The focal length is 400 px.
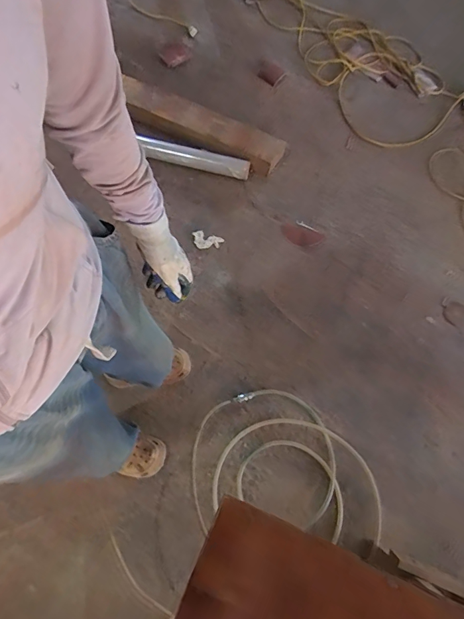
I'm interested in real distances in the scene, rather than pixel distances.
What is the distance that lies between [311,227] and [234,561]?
1.206 metres

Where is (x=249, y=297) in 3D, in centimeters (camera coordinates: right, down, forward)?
(6.1, -4.0, 139.6)

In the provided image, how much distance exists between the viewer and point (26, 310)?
0.298 m

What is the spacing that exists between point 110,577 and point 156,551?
13.5 centimetres

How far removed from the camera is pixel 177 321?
4.409 feet

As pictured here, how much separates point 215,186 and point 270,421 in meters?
0.874

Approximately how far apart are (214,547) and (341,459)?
824 mm

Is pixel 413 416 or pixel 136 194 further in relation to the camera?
pixel 413 416

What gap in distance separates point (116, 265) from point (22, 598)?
1069mm

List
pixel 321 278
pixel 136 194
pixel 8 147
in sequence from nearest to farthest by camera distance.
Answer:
pixel 8 147 → pixel 136 194 → pixel 321 278

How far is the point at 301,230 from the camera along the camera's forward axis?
148.3 centimetres

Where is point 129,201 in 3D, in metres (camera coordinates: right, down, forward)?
(-0.124, -0.130, 0.484)

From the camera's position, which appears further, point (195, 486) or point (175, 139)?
point (175, 139)

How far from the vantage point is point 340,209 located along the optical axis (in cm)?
151.8

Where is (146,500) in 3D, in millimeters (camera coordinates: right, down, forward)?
(-246, 552, 1157)

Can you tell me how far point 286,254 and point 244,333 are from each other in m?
0.334

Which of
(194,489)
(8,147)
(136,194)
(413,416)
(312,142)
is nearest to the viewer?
(8,147)

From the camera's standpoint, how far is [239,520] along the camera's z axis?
0.504 m

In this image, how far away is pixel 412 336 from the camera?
4.511 ft

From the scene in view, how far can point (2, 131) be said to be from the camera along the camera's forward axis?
199 mm

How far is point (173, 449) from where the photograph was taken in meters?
1.199

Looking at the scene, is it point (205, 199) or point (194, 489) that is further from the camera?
point (205, 199)

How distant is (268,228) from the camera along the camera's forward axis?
1.487 metres
